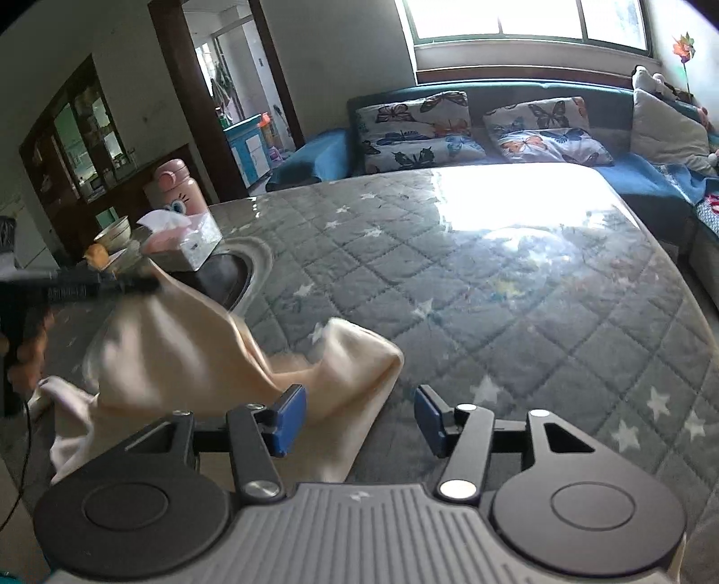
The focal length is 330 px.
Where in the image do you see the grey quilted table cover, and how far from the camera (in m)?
(517, 278), 0.271 m

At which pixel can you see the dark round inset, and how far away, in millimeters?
(224,278), 404 millimeters

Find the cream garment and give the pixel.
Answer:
[188,354]

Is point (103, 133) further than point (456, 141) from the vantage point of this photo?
Yes

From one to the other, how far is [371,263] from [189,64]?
101.49 inches

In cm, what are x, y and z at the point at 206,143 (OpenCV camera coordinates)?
(-119.6, -130.0, 210.9)

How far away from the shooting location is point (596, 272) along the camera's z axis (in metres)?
0.248

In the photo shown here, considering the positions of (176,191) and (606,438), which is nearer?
(606,438)

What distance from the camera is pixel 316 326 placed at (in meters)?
0.289

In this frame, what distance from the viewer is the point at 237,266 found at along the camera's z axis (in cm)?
41.8

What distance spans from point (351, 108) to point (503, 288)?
1.797 meters

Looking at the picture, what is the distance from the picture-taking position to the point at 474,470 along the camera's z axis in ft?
0.205

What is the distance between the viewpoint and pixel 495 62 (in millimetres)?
1686

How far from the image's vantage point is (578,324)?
0.214 metres

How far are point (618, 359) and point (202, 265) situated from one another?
20.25 inches

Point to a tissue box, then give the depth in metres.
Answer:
(188, 245), 0.435 metres

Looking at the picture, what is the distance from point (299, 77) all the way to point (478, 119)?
3.613 feet

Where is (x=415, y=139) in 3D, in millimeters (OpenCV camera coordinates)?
(271, -870, 1497)

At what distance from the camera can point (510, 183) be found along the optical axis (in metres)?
0.418

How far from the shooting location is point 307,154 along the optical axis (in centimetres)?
134.2
